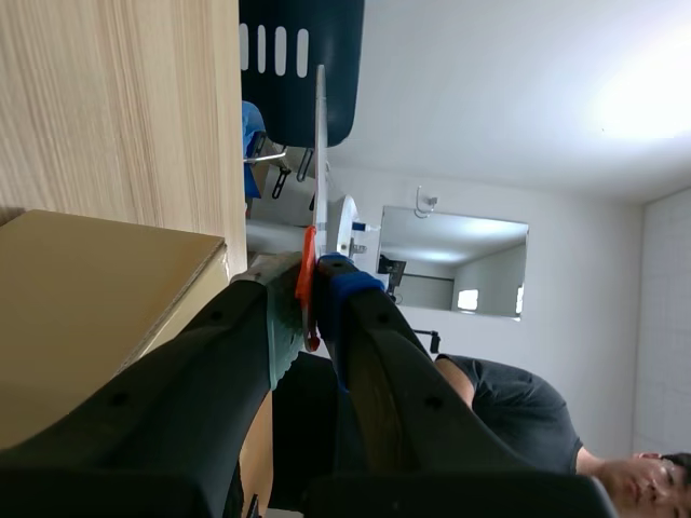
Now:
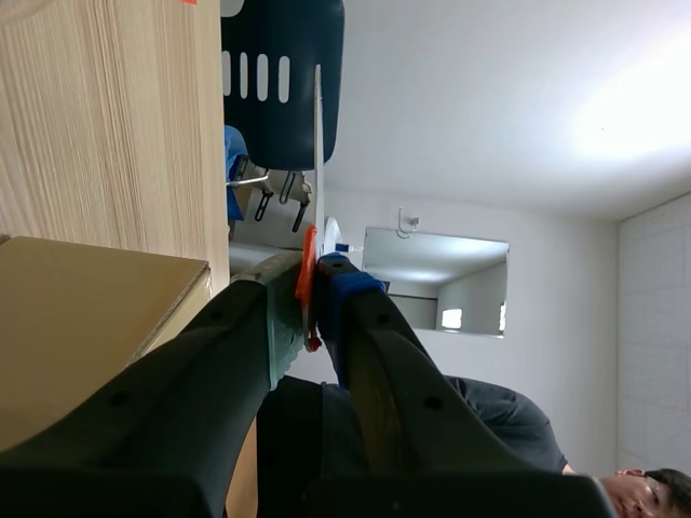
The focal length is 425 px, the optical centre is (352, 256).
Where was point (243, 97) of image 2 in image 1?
[261, 72]
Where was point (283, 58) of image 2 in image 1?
[301, 31]
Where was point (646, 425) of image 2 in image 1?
[664, 411]
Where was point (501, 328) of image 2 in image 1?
[518, 310]
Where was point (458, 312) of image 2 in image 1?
[474, 293]
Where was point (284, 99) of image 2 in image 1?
[302, 74]
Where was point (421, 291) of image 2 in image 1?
[438, 272]
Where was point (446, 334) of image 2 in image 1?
[462, 315]
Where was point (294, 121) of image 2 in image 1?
[312, 97]
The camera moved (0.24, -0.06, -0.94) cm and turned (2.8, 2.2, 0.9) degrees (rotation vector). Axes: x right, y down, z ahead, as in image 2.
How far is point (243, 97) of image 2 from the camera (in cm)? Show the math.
In image 1: (261, 72)
Lens distortion: small
Corrected for the turn = (261, 72) rotated by (-2.8, -2.2, -0.9) degrees = (243, 96)
Parallax in y = 96 - 97 = -1 px, too small to triangulate
Depth: about 108.2 cm
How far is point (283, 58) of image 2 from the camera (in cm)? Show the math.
In image 1: (301, 31)
Lens distortion: small
Corrected for the turn = (301, 31) rotated by (-2.8, -2.2, -0.9) degrees = (282, 57)
Parallax in x = 282 - 283 = -1 px, too small to triangulate
Depth: about 99.6 cm
